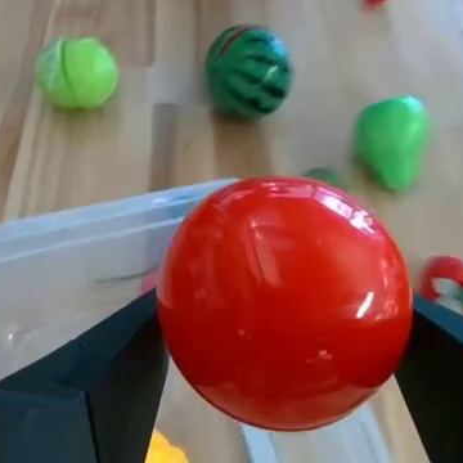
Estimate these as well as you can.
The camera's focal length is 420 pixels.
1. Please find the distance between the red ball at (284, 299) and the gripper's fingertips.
approx. 37 mm
